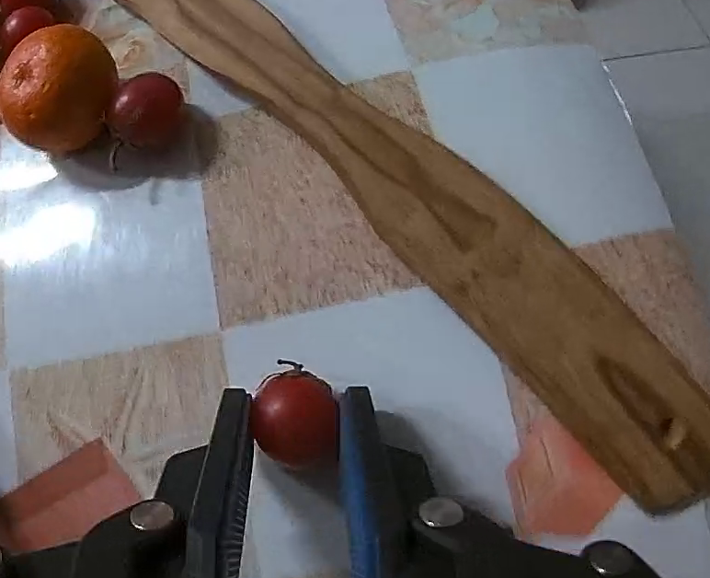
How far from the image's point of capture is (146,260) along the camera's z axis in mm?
146

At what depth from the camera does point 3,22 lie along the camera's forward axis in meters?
0.162

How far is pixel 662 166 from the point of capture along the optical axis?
2.477 feet

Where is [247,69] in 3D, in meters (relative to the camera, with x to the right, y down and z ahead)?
(-0.029, -0.061, 0.147)

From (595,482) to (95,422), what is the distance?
128 millimetres

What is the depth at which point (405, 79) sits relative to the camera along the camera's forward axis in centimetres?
15.5

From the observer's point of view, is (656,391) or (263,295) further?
(263,295)

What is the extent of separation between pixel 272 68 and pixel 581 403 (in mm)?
117

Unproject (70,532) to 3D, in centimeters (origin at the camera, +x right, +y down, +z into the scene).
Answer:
(-7.4, 6.6, 12.7)

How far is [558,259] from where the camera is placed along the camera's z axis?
0.129 m

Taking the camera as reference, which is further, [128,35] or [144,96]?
[128,35]

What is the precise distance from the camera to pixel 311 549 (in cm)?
12.5

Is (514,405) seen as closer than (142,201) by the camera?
Yes

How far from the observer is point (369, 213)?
0.137 metres

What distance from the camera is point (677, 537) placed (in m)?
0.118

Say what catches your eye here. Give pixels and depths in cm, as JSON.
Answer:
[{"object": "long wooden board", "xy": [352, 123], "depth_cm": 14.1}, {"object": "red tomato", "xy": [295, 420], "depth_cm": 11.3}]

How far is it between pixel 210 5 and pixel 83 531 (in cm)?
15.8

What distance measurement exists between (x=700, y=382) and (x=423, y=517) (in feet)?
0.324
